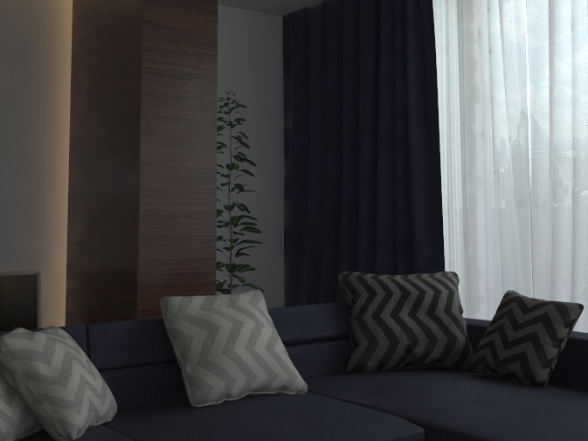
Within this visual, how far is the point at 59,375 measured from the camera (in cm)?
248

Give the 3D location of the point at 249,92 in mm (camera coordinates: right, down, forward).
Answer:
(-328, -945, 5650)

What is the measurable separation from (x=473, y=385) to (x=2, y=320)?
298 centimetres

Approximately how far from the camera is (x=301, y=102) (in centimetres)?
564

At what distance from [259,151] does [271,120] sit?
265 mm

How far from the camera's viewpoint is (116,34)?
14.1ft

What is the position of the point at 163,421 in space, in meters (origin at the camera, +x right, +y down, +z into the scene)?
(-0.43, 0.67, 2.69)

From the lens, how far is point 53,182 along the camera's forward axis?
4.95 metres

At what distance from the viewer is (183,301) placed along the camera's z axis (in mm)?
3029

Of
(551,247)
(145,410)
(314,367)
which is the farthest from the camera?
(551,247)

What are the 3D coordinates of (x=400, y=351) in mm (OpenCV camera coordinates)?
(468, 572, 3415)

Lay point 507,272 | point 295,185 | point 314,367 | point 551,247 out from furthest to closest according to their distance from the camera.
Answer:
point 295,185 > point 507,272 > point 551,247 > point 314,367

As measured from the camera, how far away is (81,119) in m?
4.72

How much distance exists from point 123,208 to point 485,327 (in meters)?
1.98

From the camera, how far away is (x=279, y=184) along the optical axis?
580 centimetres

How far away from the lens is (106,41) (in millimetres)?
4428

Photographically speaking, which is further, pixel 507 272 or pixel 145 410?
pixel 507 272

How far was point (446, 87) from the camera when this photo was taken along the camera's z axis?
15.1 ft

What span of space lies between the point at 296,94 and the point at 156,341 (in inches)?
118

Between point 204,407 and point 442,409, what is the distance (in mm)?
843

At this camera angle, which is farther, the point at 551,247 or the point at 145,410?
the point at 551,247

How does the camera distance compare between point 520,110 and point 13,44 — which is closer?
point 520,110

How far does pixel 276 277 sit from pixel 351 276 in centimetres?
218
